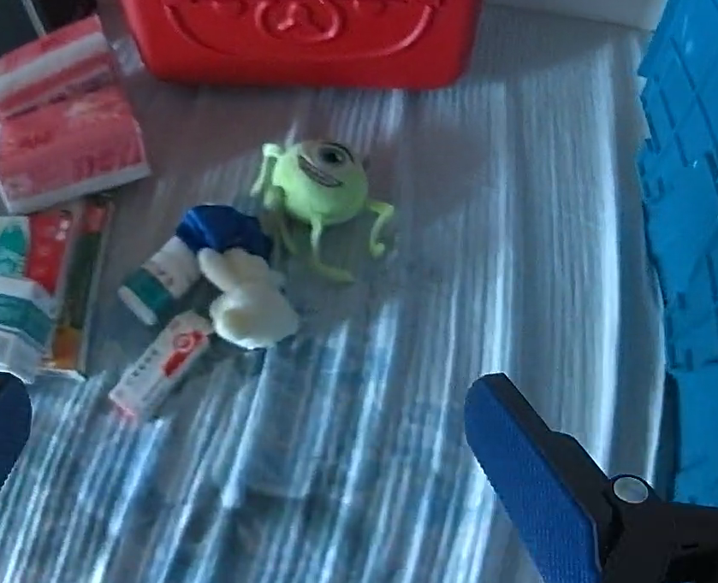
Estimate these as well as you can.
The camera sees the surface at x=54, y=89 at a depth of 34 centimetres.
The camera is separated from the surface at x=168, y=10 by 34 centimetres.
The estimated depth of the surface at x=15, y=89 from the camera is 33 centimetres.
Along the camera's viewing axis, the surface at x=296, y=580 is 27 centimetres out.
The estimated depth of the surface at x=98, y=162 from the camera is 34 centimetres.
For the surface at x=91, y=426 versus the surface at x=111, y=74, the deeper object is the surface at x=111, y=74.
The distance separating the surface at x=15, y=89 and the surface at x=98, y=162 is roughly 11 centimetres.
A string stretched from the surface at x=54, y=89 to the surface at x=168, y=10 would measure 11 centimetres.
